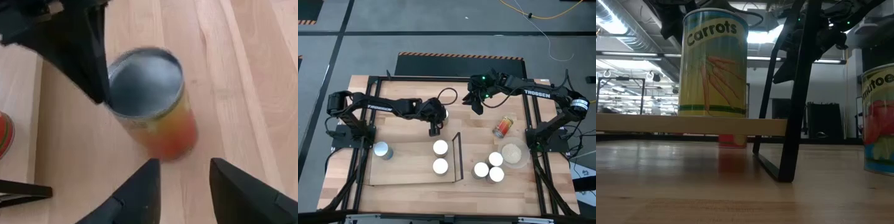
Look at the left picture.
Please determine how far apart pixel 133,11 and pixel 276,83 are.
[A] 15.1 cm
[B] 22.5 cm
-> [B]
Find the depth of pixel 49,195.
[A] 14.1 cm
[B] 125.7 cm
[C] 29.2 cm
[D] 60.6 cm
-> [C]
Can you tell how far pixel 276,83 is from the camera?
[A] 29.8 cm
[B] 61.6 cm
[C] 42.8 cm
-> [A]
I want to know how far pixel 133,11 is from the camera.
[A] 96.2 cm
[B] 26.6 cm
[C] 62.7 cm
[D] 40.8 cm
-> [D]
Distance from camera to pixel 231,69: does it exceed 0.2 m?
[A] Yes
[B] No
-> [A]
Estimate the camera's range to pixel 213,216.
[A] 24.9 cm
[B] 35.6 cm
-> [A]
